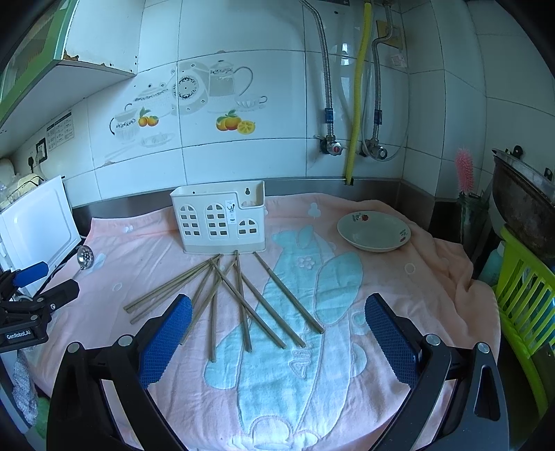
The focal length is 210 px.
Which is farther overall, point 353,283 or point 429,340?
point 353,283

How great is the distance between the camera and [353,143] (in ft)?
1.663

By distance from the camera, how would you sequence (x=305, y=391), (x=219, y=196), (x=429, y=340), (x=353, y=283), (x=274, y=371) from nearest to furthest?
(x=429, y=340) → (x=305, y=391) → (x=274, y=371) → (x=353, y=283) → (x=219, y=196)

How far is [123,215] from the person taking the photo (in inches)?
20.91

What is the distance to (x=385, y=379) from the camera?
0.658 feet

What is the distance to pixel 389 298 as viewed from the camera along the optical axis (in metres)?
0.322

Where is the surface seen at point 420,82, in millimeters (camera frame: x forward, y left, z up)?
(376, -402, 428)

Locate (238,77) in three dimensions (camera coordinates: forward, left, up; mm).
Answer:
(415, 94, 389)

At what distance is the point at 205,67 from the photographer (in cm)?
38.7

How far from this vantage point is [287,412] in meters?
0.180

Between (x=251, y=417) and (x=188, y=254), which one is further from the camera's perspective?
(x=188, y=254)

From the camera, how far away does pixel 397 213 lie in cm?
52.3

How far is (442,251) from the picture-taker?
14.13 inches

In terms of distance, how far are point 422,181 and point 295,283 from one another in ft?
1.529

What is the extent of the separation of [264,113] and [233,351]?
0.511 metres

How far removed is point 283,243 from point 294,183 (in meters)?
0.167

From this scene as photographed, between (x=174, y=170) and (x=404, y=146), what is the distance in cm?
67.9
